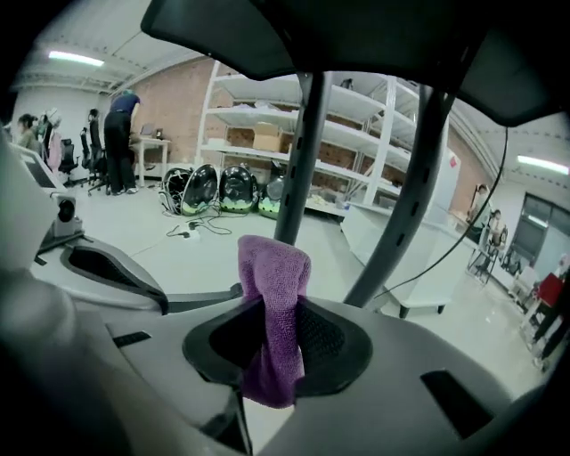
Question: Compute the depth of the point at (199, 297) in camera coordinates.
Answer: ~27.7 centimetres.

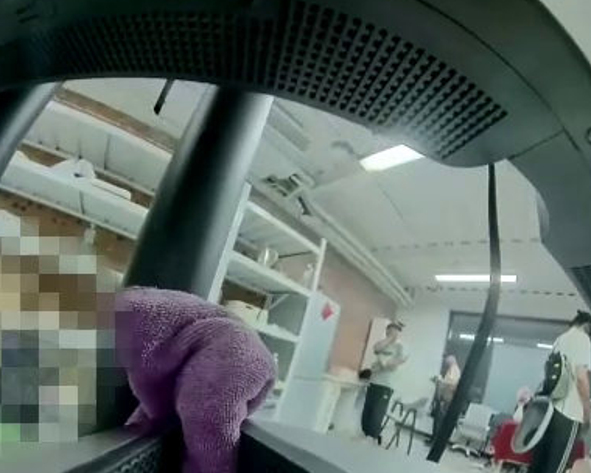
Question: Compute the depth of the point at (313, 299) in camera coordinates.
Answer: ~228.0 centimetres.

